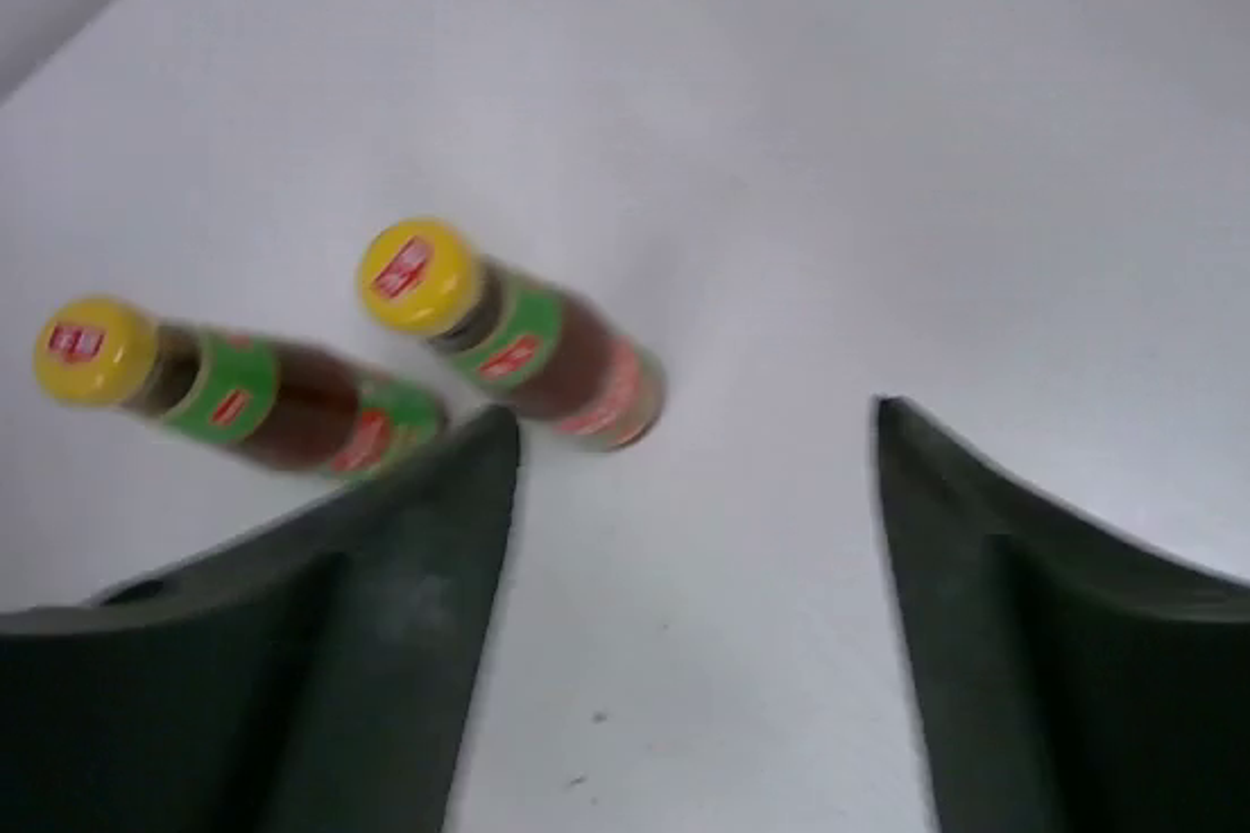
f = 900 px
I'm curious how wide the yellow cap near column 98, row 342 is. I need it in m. 0.034 m
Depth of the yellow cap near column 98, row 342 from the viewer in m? 0.257 m
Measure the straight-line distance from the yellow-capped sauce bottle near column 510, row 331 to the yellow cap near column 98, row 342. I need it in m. 0.117 m
